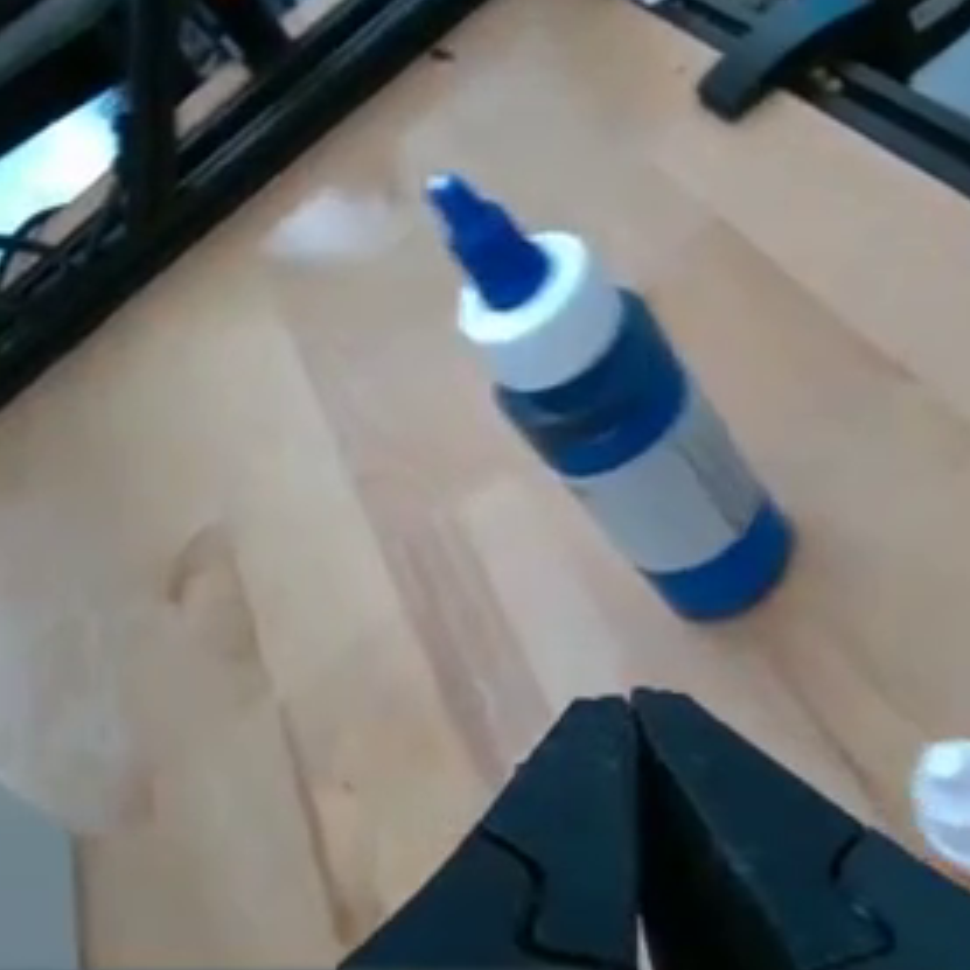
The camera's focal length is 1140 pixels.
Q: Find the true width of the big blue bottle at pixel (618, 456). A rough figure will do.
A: 3 cm
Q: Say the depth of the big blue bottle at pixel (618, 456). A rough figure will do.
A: 22 cm
